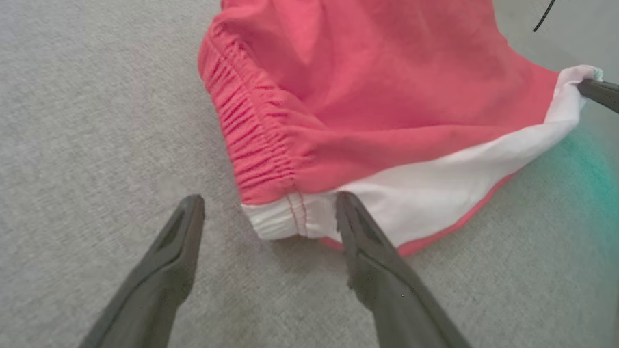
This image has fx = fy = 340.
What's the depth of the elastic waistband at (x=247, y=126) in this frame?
Around 11.4 centimeters.
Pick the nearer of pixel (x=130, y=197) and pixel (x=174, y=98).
Pixel (x=130, y=197).
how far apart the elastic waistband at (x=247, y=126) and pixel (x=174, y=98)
Around 6.6 centimeters.
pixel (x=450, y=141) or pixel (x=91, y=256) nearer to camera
Pixel (x=91, y=256).
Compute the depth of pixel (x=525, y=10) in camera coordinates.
Around 86.0 centimeters.
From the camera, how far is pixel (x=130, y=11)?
Around 20.0 centimeters.
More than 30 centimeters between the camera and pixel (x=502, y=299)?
No.
